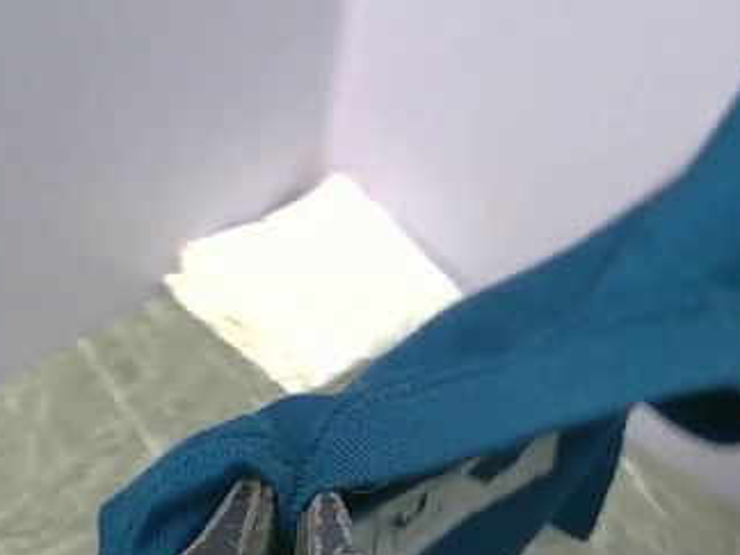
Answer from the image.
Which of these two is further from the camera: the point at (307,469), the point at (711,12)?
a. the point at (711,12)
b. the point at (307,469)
a
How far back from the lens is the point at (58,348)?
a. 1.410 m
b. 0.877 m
b
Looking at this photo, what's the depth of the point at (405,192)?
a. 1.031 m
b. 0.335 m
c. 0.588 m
a
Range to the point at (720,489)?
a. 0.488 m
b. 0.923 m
b
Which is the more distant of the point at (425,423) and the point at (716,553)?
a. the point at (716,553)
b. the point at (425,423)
a
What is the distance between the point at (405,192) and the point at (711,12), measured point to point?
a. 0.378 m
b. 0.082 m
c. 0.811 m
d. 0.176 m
a
